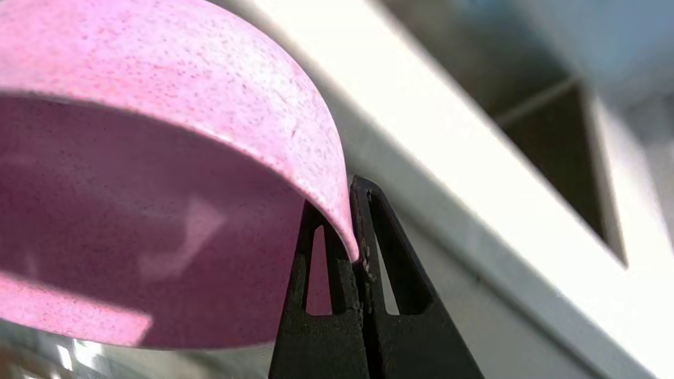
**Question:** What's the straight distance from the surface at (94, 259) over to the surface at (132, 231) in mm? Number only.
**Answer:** 19

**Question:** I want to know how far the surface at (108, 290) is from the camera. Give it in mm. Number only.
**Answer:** 168

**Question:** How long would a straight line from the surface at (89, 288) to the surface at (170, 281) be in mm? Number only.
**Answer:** 33

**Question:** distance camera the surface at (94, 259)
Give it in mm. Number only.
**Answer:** 165

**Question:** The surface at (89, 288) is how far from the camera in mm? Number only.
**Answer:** 164

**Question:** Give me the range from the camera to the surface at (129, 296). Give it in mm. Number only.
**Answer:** 171

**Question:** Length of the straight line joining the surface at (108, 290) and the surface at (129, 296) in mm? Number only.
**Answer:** 9

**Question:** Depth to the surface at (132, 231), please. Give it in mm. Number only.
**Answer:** 173

